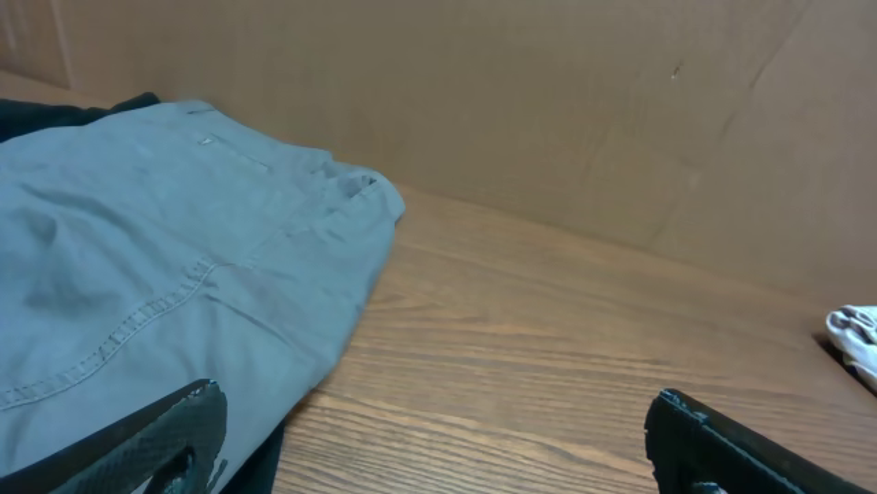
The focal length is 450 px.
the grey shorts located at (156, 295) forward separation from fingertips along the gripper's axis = 0.137 m
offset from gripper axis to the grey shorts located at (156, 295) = left by 0.156 m; down by 0.059 m
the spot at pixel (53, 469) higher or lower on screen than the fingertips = lower
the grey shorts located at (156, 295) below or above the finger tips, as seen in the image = above
